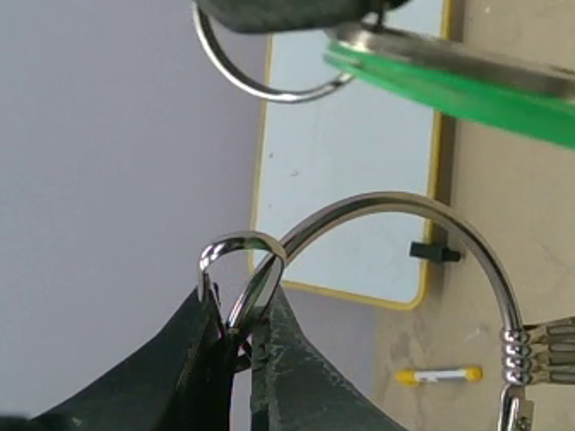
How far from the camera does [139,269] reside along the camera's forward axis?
0.682 meters

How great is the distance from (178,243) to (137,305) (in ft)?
0.246

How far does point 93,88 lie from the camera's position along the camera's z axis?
677 mm

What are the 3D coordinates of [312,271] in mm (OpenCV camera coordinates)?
(23, 54, 653)

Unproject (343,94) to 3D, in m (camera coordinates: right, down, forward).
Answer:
(0.053, -0.116, 0.636)

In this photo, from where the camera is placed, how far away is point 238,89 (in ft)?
2.361

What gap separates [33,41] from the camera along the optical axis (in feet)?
2.175

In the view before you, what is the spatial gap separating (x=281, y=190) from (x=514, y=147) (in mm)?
254

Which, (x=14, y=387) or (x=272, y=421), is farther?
(x=14, y=387)

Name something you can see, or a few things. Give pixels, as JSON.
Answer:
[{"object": "keyring", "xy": [397, 202]}]

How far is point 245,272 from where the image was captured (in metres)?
0.706

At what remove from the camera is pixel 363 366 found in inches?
28.78

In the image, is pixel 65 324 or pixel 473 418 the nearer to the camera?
pixel 473 418

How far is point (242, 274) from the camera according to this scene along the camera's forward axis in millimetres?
706

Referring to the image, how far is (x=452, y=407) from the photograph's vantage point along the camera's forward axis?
56.7 centimetres

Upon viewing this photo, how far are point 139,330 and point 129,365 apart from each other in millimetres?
606

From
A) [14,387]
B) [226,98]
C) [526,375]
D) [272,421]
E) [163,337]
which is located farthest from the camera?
[226,98]

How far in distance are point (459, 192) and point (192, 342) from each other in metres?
0.500
